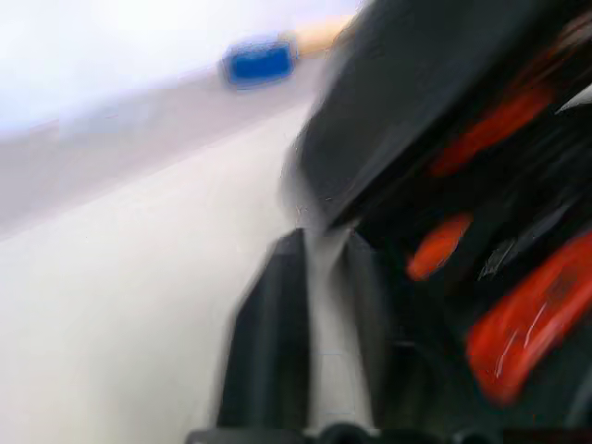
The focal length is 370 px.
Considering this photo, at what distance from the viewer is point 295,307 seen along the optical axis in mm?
70

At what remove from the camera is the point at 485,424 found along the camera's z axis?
60 mm

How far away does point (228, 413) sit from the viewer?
0.064 m

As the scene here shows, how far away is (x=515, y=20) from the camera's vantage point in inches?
3.76

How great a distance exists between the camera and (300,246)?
0.275ft

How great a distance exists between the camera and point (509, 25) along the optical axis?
0.091m

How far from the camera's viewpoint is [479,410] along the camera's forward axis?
0.206 feet
